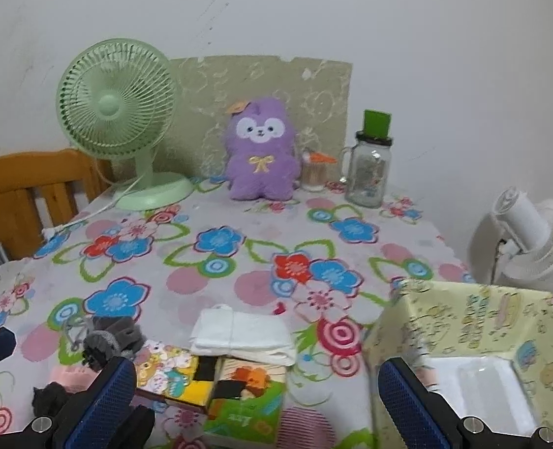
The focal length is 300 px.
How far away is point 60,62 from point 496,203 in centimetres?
113.6

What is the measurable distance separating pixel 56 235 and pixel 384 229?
0.58 m

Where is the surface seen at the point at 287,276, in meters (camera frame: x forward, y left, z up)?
(0.374, -0.013, -0.064)

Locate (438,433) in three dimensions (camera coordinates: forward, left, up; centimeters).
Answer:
(5.9, -4.6, -5.3)

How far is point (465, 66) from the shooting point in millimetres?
553

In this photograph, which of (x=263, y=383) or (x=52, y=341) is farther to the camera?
(x=52, y=341)

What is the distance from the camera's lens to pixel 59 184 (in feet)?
2.14

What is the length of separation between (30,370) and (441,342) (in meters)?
0.41

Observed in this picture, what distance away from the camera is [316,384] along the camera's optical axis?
236 millimetres

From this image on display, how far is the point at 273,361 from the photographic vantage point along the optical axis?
0.23 meters

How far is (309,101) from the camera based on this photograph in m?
0.63

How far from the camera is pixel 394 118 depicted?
634mm

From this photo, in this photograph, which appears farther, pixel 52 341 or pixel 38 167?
pixel 38 167

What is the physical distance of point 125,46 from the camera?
1.223 feet

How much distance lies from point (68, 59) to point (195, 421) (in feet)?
2.64

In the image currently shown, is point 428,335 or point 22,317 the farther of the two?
point 22,317

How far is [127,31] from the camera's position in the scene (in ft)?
1.73
